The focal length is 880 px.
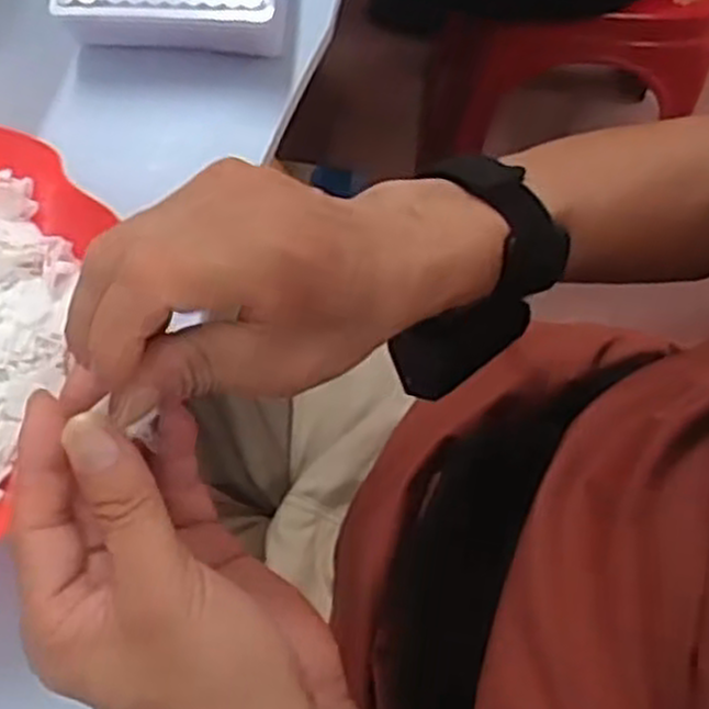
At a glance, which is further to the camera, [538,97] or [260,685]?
[538,97]

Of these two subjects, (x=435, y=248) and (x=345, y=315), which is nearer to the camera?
(x=345, y=315)

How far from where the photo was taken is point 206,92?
0.521 metres

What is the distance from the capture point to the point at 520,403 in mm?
507

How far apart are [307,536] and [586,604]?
24.2 cm

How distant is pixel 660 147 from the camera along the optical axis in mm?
390

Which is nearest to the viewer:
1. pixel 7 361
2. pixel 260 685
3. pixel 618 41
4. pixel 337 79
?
pixel 260 685

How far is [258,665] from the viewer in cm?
27.0

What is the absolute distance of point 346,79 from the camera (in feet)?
4.311

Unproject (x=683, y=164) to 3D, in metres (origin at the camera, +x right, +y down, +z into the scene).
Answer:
(0.142, -0.083, 0.384)

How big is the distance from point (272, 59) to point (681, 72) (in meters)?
0.603

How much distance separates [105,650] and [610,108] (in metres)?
1.281

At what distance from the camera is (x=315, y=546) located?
54.7cm

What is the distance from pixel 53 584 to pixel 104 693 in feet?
0.121

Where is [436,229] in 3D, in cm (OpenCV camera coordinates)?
(3.0, -4.6, 32.8)

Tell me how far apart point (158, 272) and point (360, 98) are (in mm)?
1143

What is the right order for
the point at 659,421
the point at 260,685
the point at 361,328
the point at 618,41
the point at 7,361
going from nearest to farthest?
the point at 260,685, the point at 361,328, the point at 659,421, the point at 7,361, the point at 618,41

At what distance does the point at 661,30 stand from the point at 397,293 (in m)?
0.733

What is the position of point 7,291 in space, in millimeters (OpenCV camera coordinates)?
(-173, -31, 433)

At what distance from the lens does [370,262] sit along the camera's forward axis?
289 mm

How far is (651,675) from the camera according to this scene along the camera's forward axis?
0.315 metres

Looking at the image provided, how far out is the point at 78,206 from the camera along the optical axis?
1.414 ft

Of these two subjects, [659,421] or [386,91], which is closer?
[659,421]
